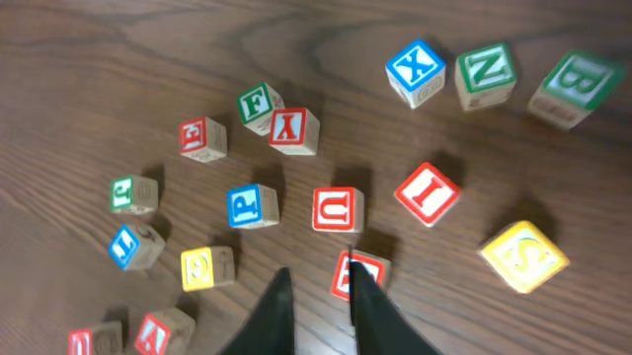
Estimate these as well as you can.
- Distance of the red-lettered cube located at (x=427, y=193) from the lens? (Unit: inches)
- 8 inches from the camera.
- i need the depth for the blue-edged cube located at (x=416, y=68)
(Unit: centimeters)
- The depth is 22 centimeters.
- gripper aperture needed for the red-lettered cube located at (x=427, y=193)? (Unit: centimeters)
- I'd estimate 3 centimeters.
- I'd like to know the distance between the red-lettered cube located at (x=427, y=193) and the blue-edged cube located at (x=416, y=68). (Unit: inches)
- 3 inches or so.
